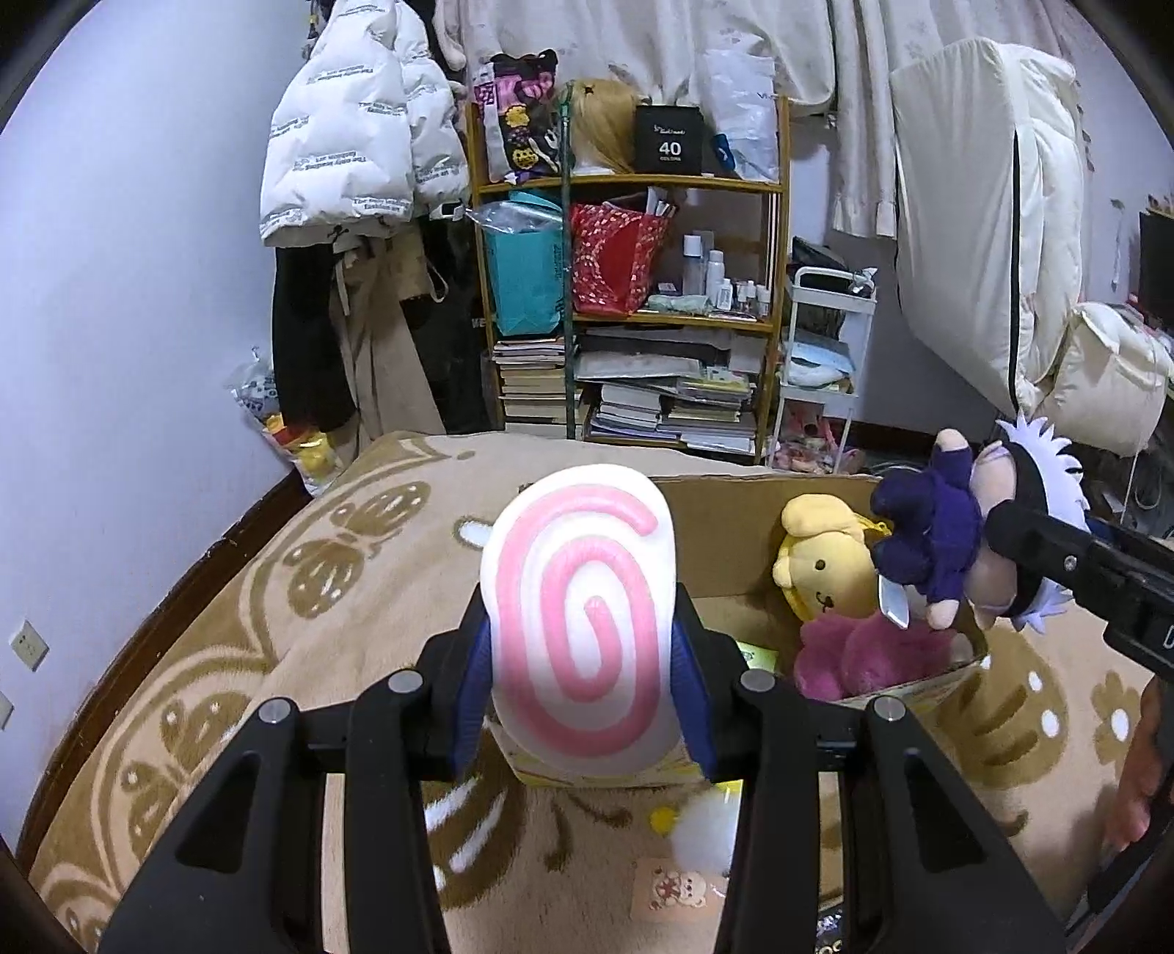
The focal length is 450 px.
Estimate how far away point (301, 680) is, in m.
0.25
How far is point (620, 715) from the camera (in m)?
0.10
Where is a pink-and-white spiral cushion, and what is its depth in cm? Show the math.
Location: (583, 610)
Endpoints: (491, 623), (672, 618)
Size in the image = √((672 − 491)² + (623 − 618)²) = 181 px
True size ≈ 4.2 cm
Distance from the camera = focal length × true size / size in the image = 450 × 4.2 / 181 = 10.4 cm
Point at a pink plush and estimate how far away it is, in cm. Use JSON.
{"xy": [865, 654], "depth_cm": 18.7}
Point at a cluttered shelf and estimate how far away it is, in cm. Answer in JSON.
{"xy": [630, 294], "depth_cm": 94.9}
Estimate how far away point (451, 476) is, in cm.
48.1
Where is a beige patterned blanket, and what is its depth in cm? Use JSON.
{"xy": [293, 624], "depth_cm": 31.8}
